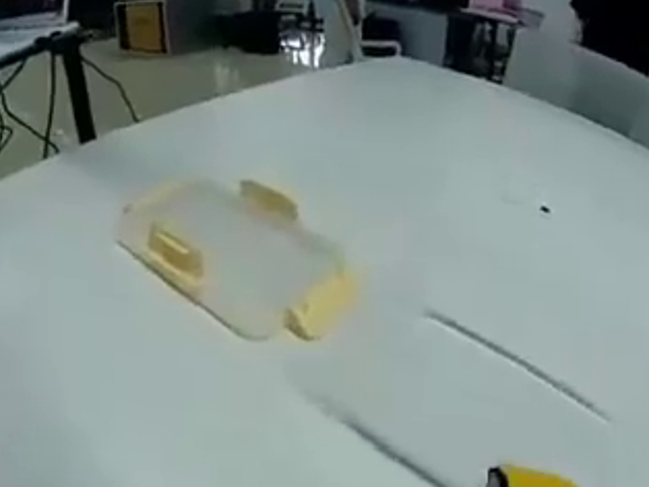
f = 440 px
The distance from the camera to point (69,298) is 10.6 inches.
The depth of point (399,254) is 13.7 inches.
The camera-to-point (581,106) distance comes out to 34.3 inches.
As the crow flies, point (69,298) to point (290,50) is 188.6 inches.
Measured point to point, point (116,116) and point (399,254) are 116.7 inches apart.
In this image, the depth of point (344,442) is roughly 8.3 inches.
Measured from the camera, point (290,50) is 178.1 inches away.
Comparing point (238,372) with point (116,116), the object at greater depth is point (116,116).
